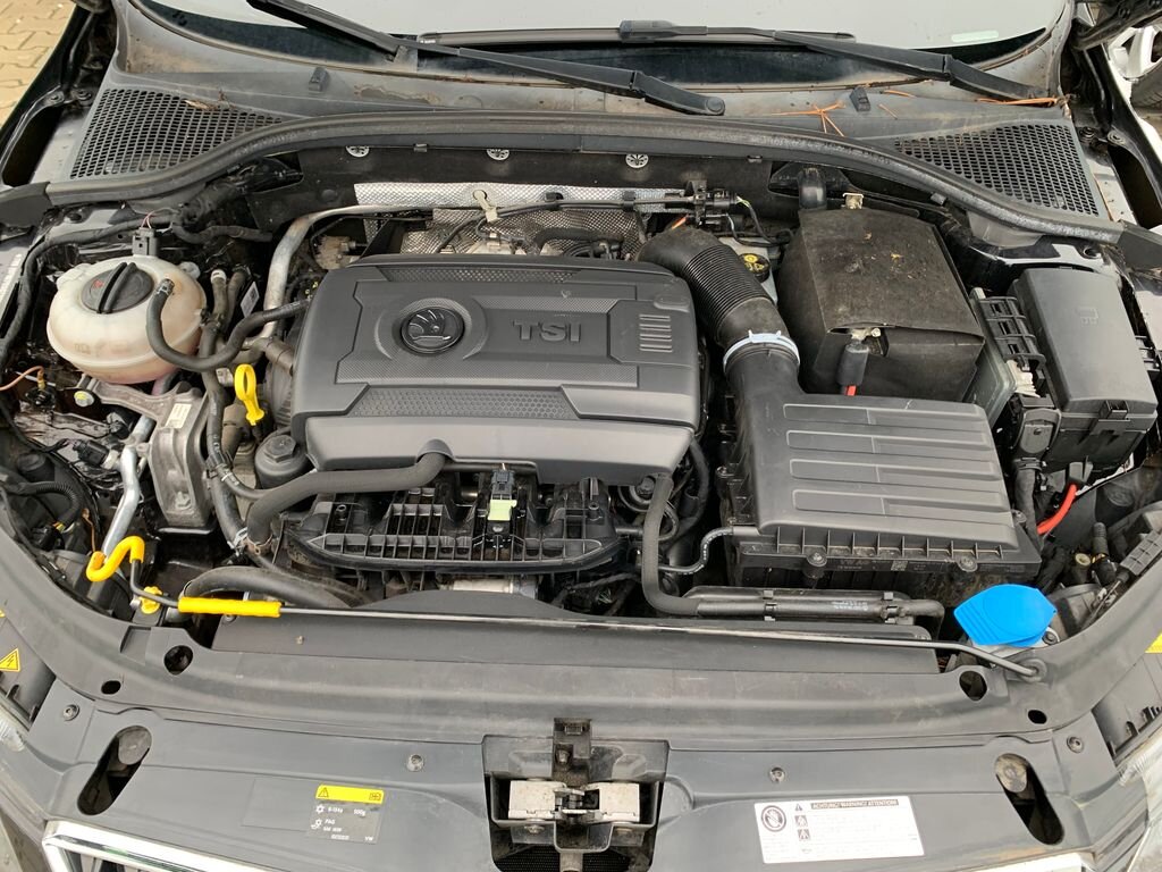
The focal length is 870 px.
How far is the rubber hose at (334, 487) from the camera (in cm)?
100.0
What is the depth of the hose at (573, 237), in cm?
127.0
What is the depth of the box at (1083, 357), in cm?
108.8
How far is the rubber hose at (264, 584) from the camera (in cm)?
99.6
